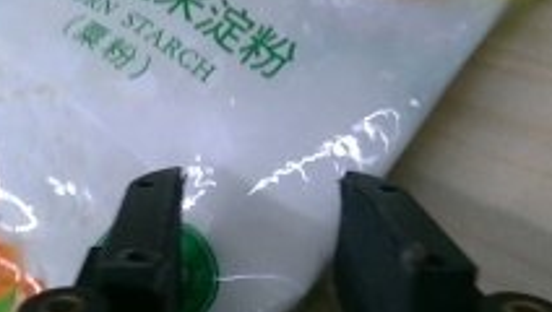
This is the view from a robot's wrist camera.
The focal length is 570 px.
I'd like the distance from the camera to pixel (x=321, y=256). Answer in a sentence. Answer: Measured from the camera, pixel (x=321, y=256) is 9.3 centimeters away.
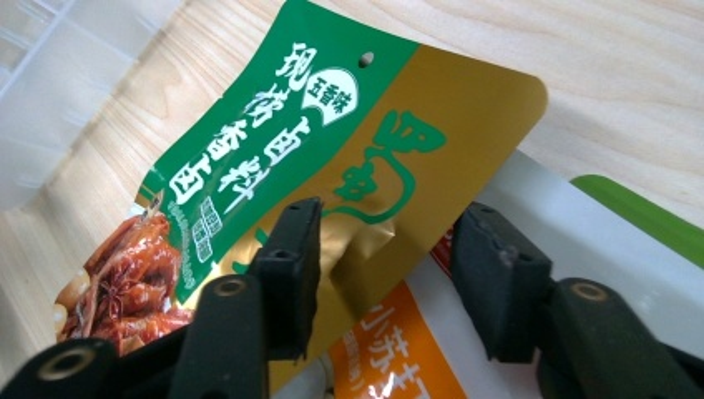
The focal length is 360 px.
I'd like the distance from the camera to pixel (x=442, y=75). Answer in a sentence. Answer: Measured from the camera, pixel (x=442, y=75) is 11.8 centimeters away.
